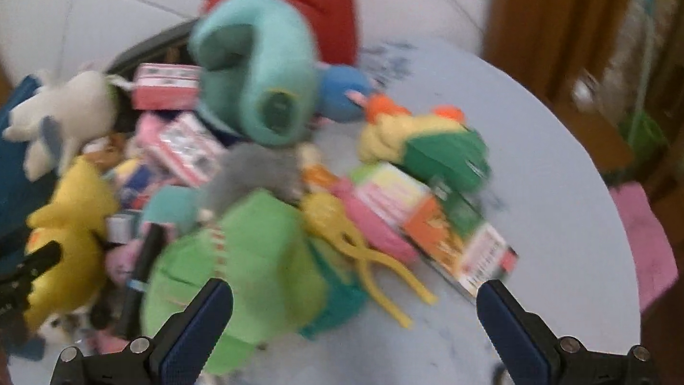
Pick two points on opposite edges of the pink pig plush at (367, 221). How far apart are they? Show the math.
Real size ≈ 13.1 cm
Opposite edges: (333, 185), (408, 264)
Size in the image = √((408 − 333)² + (264 − 185)²) = 109 px
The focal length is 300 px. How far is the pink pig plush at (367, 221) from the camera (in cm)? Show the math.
Depth = focal length × real size ÷ size in the image = 300 × 13.1 ÷ 109 = 36.1 cm
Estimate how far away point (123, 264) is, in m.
0.296
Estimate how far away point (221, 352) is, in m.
0.215
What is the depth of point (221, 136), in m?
0.425
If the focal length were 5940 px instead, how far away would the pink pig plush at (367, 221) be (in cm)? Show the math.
Depth = focal length × real size ÷ size in the image = 5940 × 13.1 ÷ 109 = 713.9 cm
